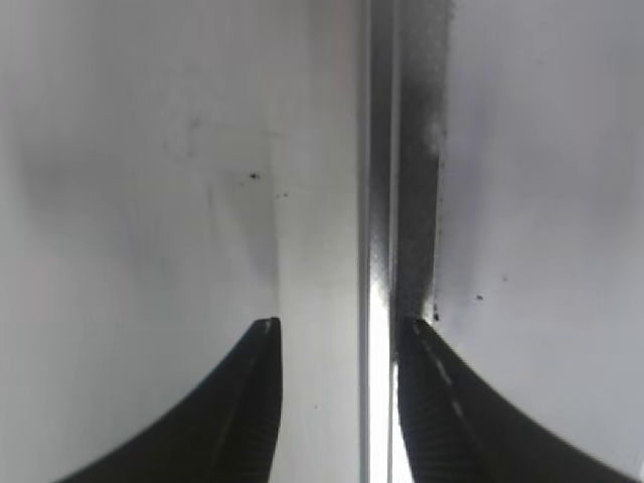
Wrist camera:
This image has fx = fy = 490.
Query: I want the depth gap: how far behind the surface at <77, 44> is the surface at <79, 331>, in centimeters?
Result: Roughly 3.0 cm
Query: The surface at <126, 127> and the surface at <627, 173>: distance, in centimeters?
Result: Roughly 12.1 cm
Query: If I'm looking through this camera, how far away is the surface at <126, 127>, in centimeters?
Result: Roughly 12.3 cm
Query: The surface at <423, 416> or the surface at <377, 92>, which one's closer?
Result: The surface at <423, 416>
Query: Guess how far the surface at <627, 173> is from the lens. Use centimeters.
Result: Roughly 11.8 cm
Query: How far into the scene is the surface at <381, 393>, counting from the camera, in centimeters?
Result: Roughly 14.4 cm
Query: What distance separates the surface at <423, 416> from the surface at <79, 331>, in centimeters?
Result: Roughly 10.5 cm
